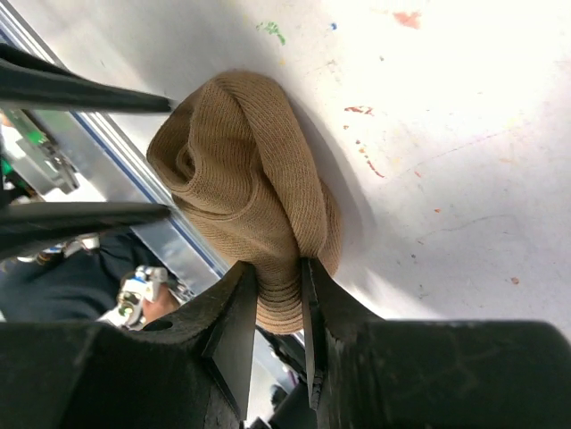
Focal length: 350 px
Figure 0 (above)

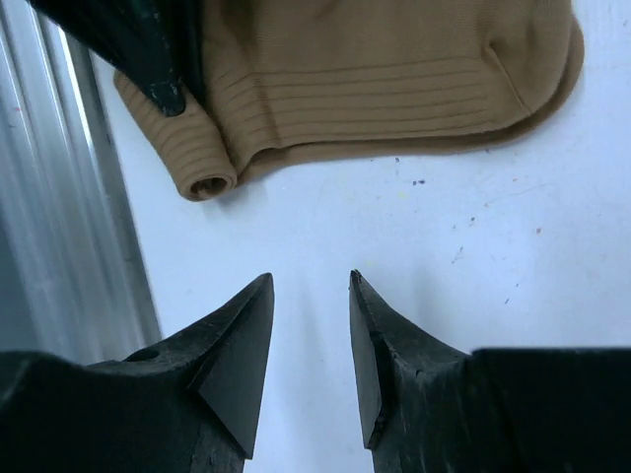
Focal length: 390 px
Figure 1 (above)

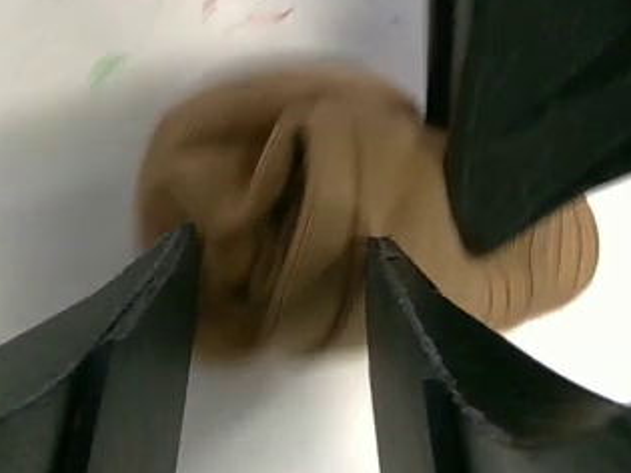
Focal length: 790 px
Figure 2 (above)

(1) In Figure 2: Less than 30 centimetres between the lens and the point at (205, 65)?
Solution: yes
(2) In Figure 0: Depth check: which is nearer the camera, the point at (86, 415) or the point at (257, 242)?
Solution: the point at (86, 415)
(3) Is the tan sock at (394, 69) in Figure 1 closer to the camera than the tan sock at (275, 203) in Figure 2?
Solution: no
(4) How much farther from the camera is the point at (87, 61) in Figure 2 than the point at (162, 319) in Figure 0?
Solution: 8.1 centimetres
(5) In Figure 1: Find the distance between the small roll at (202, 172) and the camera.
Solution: 19.2 centimetres
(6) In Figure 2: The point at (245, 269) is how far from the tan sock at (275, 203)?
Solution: 1.4 centimetres
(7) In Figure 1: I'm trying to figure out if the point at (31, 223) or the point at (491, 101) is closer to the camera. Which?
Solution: the point at (491, 101)
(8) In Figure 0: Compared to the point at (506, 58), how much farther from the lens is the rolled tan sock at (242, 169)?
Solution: 5.1 centimetres
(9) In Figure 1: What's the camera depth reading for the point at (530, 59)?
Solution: 16.7 centimetres
